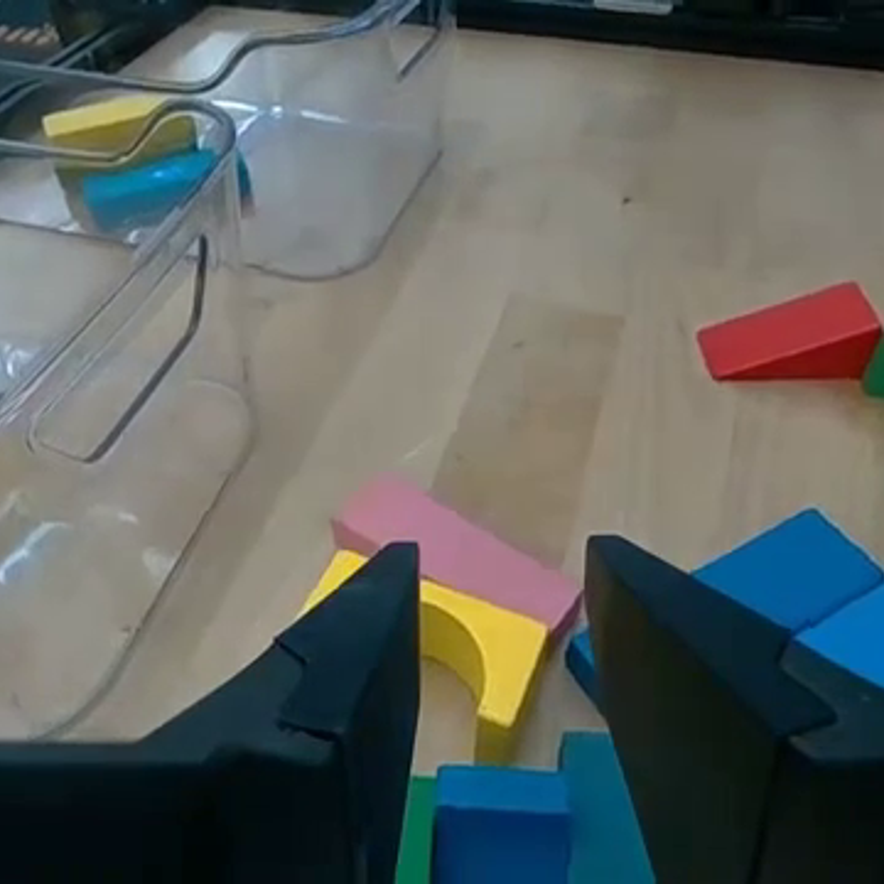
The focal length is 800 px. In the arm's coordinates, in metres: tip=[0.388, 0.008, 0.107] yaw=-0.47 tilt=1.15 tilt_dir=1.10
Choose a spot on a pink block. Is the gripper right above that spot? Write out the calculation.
Pink block: at (455, 553)
Where the gripper would land: (470, 817)
Gap right in the image ≈ -0.001 m
Gap up in the image ≈ 0.077 m
Image right, in the arm's axes = (cos(yaw), sin(yaw)) = (cos(-0.47), sin(-0.47)) = (0.892, -0.453)
Image up, in the arm's axes = (-sin(yaw), cos(yaw)) = (0.453, 0.892)
Move = gap right × image right + gap up × image up = -0.001 × (0.892, -0.453) + 0.077 × (0.453, 0.892) = (0.034, 0.069) m
Target = tip + move = (0.388, 0.008) + (0.034, 0.069) = (0.422, 0.077) m
Distance to move = √(0.034² + 0.069²) = 0.077 m
Lined up (within 0.02 m)? 0.077 ≥ 0.02, so no
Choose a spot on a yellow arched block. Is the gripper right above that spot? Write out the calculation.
Yellow arched block: at (480, 659)
Where the gripper would land: (470, 817)
Gap right in the image ≈ 0.003 m
Gap up in the image ≈ 0.038 m
Image right, in the arm's axes = (cos(yaw), sin(yaw)) = (cos(-0.47), sin(-0.47)) = (0.892, -0.453)
Image up, in the arm's axes = (-sin(yaw), cos(yaw)) = (0.453, 0.892)
Move = gap right × image right + gap up × image up = 0.003 × (0.892, -0.453) + 0.038 × (0.453, 0.892) = (0.020, 0.033) m
Target = tip + move = (0.388, 0.008) + (0.020, 0.033) = (0.408, 0.041) m
Distance to move = √(0.020² + 0.033²) = 0.039 m
Lined up (within 0.02 m)? 0.039 ≥ 0.02, so no
